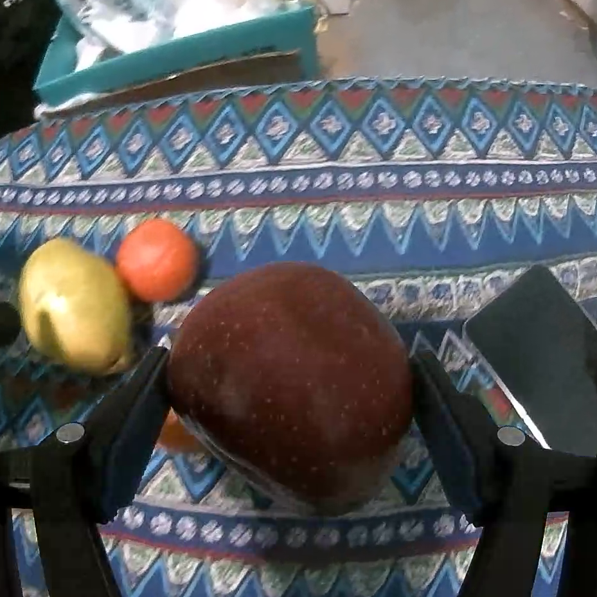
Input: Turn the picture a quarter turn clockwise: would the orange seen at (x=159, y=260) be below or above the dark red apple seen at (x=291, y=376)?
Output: above
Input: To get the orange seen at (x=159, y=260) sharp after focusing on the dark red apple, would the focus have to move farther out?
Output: yes
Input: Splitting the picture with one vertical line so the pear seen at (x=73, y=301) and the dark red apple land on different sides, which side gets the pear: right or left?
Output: left
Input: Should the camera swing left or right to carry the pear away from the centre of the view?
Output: right
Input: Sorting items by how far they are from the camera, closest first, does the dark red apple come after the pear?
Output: no
